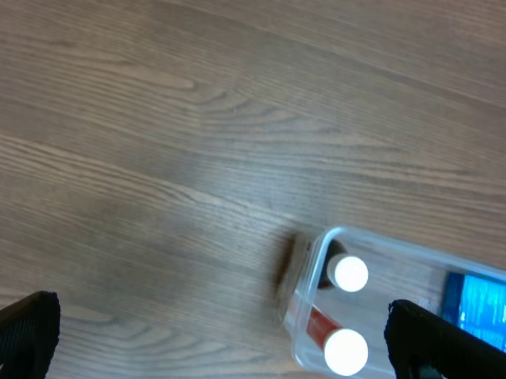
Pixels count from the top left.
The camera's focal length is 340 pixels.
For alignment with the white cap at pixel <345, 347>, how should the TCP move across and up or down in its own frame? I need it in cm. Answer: The gripper should go 9.6 centimeters right and 15.3 centimeters down.
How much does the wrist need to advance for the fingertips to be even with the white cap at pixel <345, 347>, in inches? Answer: 4.4 inches forward.
